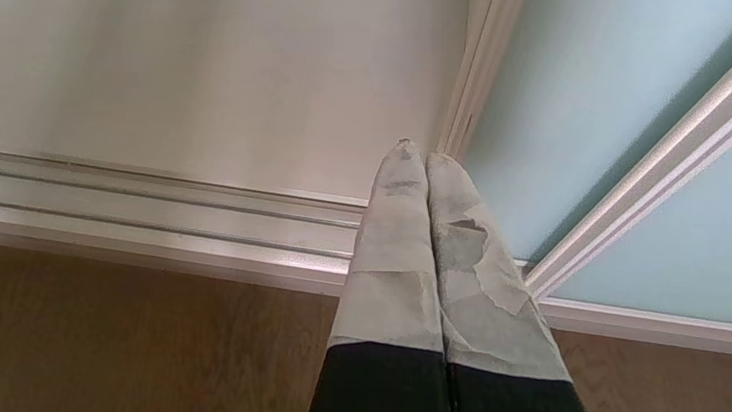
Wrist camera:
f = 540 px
distance from camera to the point at (727, 48)? (Unit: millimeters) Answer: Estimated at 292 millimeters.
Where along the depth axis is the point at (12, 49), counting from the camera? (Unit: millimeters) Answer: 729 millimeters or so.
How much distance separates the camera from the point at (625, 27)? (Unit: millimeters) Answer: Approximately 288 millimeters.
which one closer to camera, the point at (637, 144) or the point at (727, 110)? Answer: the point at (727, 110)
